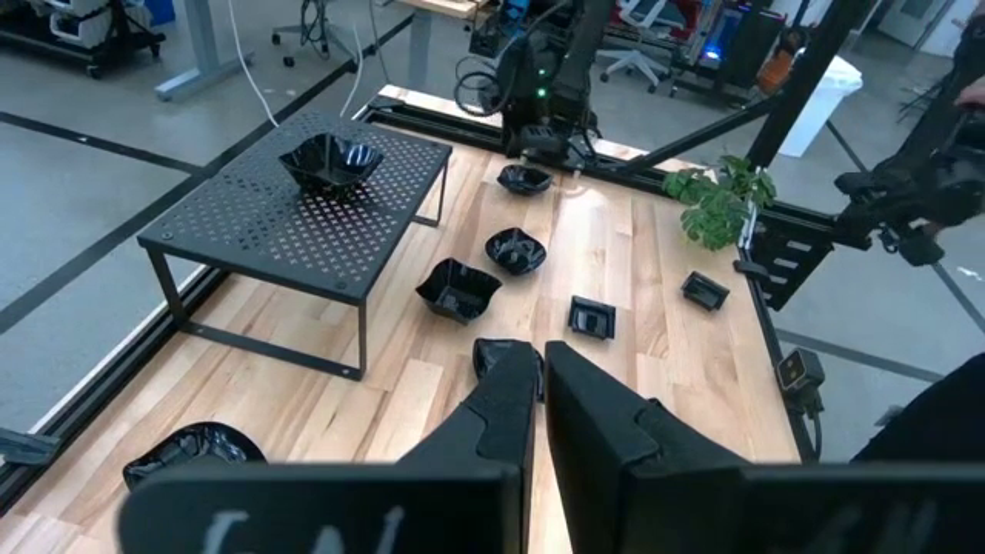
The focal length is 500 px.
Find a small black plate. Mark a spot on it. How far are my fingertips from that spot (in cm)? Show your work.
Where the fingertips would meet: at (542, 368), depth ≈ 11.0 cm
Small black plate: at (590, 314), depth ≈ 67.1 cm
Ahead = object depth - fingertip depth = 67.1 - 11.0 = 56.1 cm
Right of the fingertips ≈ 11.6 cm
Down from the fingertips ≈ 2.6 cm
Straight-line distance = √(ahead² + right² + down²) = √(56.1² + 11.6² + 2.6²) = 57.3 cm
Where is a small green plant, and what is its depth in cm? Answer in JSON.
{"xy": [719, 200], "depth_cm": 80.8}
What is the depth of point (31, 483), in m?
0.404
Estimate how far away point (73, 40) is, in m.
2.373
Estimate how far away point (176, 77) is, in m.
2.631
